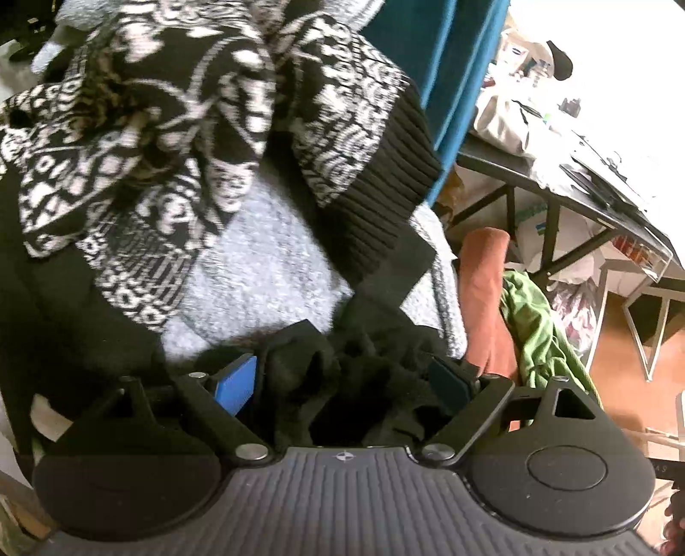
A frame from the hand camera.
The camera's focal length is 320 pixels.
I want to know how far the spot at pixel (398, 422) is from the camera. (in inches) 6.2 inches
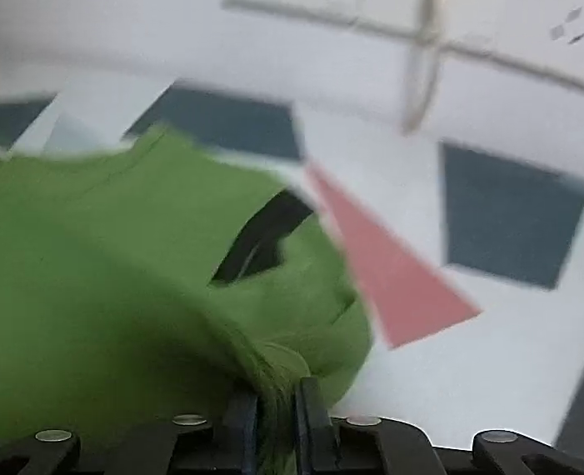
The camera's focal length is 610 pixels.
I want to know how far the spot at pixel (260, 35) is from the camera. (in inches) 15.1 inches
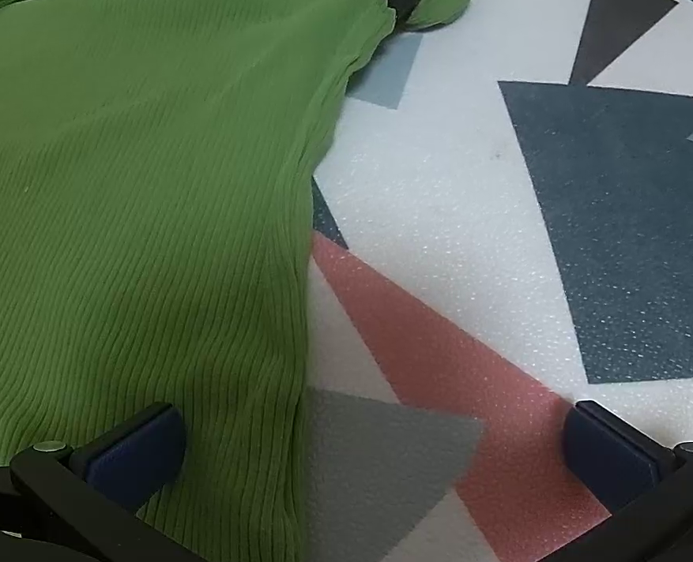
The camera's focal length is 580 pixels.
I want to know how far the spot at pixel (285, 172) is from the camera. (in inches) 7.9 inches
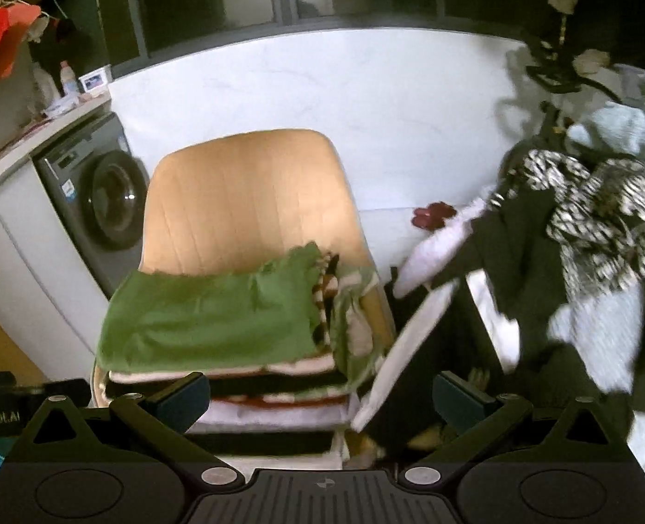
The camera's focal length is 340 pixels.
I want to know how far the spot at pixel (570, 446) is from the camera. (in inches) 2.1 inches
